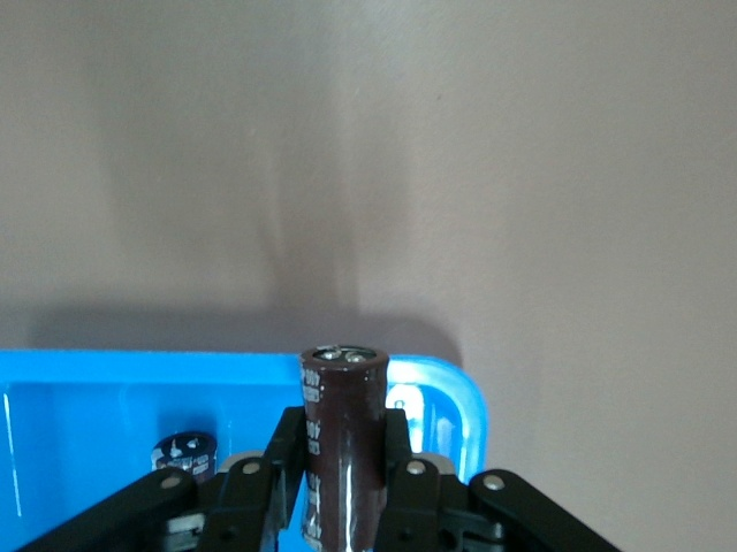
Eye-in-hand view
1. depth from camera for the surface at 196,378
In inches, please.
Somewhere near 7.8 in.
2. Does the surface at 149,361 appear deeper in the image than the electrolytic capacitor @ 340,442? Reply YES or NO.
YES
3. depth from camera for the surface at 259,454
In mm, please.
Maybe 133 mm.
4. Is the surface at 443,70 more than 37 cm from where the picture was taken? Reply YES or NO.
NO
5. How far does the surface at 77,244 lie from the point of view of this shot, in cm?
About 21.5 cm from the camera.
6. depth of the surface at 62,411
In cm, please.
About 22.7 cm from the camera.
